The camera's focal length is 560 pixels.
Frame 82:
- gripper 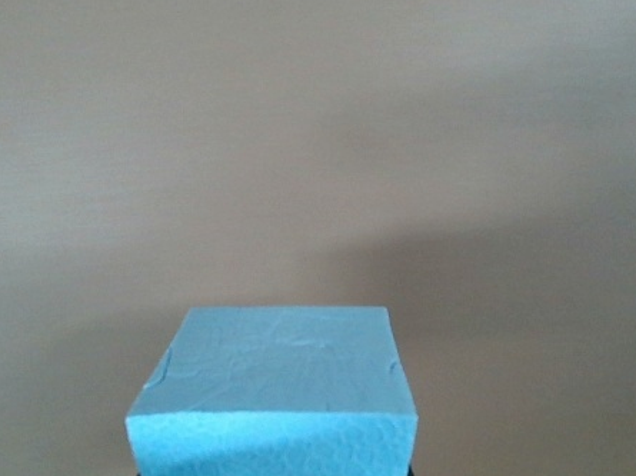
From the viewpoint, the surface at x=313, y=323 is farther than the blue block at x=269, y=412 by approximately 4.5 centimeters.
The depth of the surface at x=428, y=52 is 25.7 centimeters.
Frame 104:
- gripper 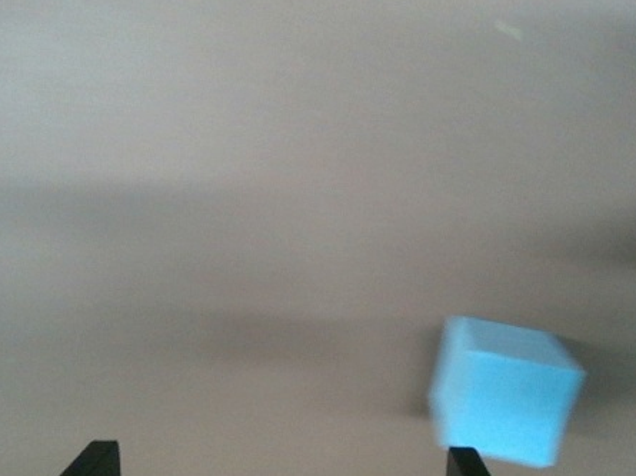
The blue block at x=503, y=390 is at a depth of 28.1 centimeters.
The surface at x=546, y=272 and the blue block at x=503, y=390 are 8.9 centimeters apart.
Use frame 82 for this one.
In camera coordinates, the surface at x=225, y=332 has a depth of 15.4 centimeters.
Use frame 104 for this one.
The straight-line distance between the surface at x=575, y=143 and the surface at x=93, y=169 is 29.4 centimeters.
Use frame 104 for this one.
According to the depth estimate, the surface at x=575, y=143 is 31.9 centimeters from the camera.
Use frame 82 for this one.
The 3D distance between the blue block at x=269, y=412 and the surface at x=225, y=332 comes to 4.5 centimeters.
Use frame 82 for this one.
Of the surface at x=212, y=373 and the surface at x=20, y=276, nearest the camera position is the surface at x=212, y=373.
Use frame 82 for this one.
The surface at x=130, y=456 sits 28.3 centimeters from the camera.
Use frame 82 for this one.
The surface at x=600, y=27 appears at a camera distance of 25.8 centimeters.
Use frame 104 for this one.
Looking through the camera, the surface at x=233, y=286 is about 36.0 centimeters away.
